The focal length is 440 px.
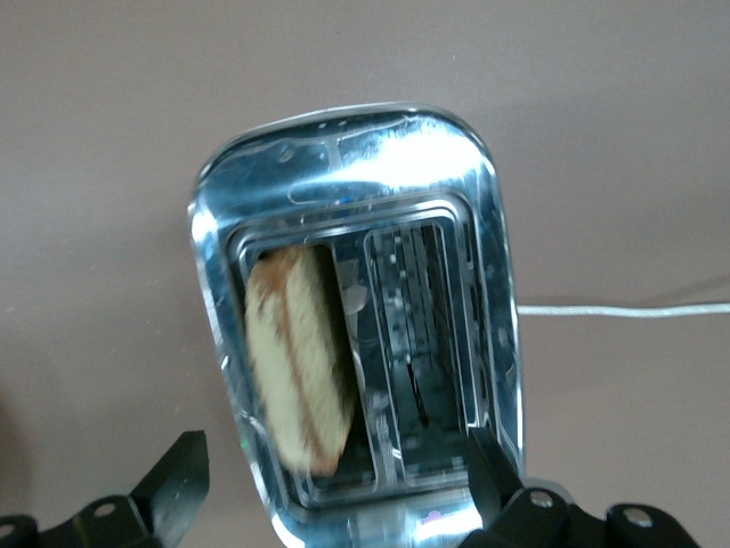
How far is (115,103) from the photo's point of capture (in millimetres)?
354

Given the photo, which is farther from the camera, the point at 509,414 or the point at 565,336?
the point at 565,336

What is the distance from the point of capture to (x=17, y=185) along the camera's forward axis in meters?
0.368

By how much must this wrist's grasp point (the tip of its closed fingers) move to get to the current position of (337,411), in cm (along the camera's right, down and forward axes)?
(-0.4, 0.7, 5.3)

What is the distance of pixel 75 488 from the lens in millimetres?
441

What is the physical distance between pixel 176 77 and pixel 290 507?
0.326 m

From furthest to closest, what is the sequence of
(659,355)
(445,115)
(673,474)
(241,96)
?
(673,474) → (659,355) → (241,96) → (445,115)

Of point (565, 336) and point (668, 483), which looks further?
point (668, 483)

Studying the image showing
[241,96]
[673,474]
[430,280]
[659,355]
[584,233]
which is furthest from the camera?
[673,474]

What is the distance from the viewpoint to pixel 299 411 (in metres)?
0.190

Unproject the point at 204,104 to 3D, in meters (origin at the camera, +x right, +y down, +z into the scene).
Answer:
(-0.132, -0.139, 0.356)

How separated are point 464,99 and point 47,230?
0.372 m

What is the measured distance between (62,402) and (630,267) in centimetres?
54.8

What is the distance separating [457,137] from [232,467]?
0.395m

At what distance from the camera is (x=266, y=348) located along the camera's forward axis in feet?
0.601

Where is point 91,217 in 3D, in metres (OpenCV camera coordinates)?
(-0.237, -0.050, 0.376)

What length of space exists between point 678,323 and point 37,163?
58.9 cm

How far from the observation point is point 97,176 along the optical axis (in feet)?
1.206

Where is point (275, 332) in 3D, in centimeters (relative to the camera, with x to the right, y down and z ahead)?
(-3.8, 2.4, 18.3)

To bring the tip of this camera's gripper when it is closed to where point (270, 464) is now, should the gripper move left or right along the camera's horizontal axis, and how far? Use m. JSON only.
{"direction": "left", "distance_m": 0.042}

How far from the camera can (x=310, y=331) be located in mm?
202

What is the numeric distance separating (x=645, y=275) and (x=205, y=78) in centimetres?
42.0

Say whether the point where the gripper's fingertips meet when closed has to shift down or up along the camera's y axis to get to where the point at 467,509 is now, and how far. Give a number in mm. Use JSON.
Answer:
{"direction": "down", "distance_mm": 70}

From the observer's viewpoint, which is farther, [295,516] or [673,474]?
[673,474]

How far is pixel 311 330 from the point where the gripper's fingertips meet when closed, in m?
0.054

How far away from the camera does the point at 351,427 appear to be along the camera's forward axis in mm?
245

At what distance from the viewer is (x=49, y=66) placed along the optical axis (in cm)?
34.6
